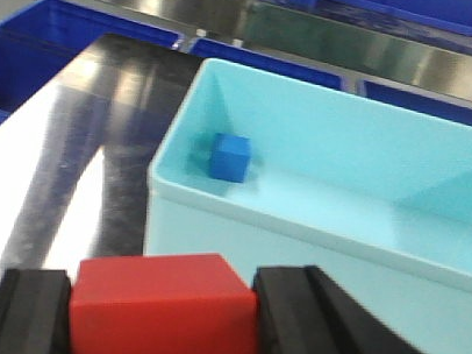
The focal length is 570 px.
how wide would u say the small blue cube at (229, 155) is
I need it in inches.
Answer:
1.6 inches
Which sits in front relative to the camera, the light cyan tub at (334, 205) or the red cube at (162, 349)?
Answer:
the red cube
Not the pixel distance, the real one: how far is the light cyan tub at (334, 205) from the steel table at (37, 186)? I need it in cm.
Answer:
29.0 centimeters
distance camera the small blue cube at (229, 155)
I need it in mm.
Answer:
555 millimeters
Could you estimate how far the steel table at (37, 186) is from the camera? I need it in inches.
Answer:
20.5 inches
